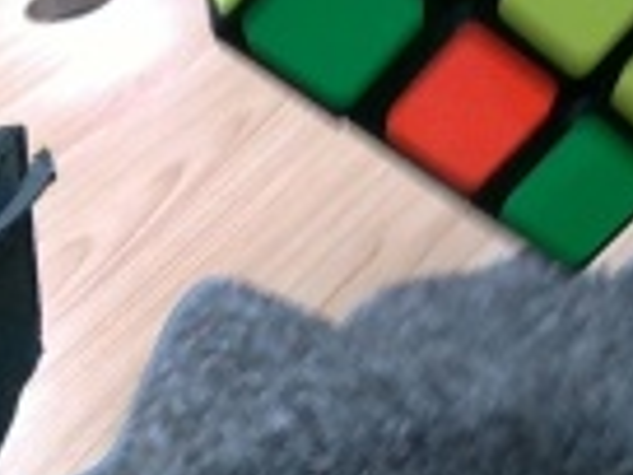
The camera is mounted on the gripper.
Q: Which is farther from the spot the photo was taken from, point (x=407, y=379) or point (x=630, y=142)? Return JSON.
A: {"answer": "point (x=407, y=379)"}
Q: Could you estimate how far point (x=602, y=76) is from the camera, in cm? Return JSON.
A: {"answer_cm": 10.9}
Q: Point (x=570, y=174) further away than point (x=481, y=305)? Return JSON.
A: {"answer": false}
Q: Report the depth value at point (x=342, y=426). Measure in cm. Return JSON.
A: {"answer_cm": 21.0}
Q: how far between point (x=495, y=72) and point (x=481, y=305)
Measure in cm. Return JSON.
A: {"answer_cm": 15.7}
